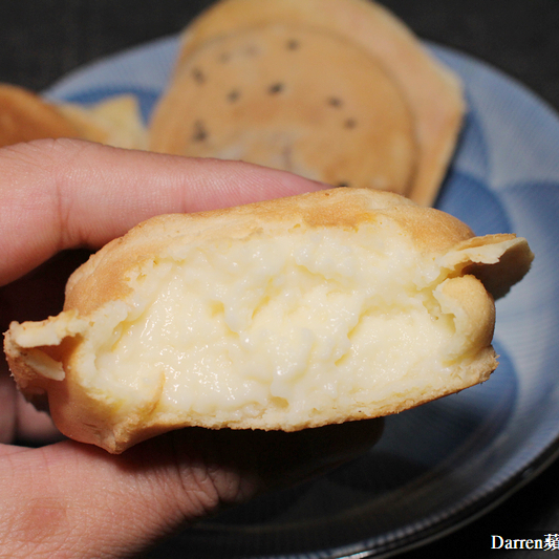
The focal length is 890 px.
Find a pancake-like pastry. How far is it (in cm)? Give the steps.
Position in the image: (269, 319)
Edge pixels: (8, 361), (524, 273)
Size in the image = sqrt((524 - 8)^2 + (361 - 273)^2) = 523 px
Actual size ≈ 8.3 cm
Distance from the camera = focal length * actual size / size in the image = 890 * 8.3 / 523 = 14.1 cm
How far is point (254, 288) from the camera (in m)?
0.142
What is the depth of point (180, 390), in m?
0.139
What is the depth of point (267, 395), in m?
0.140
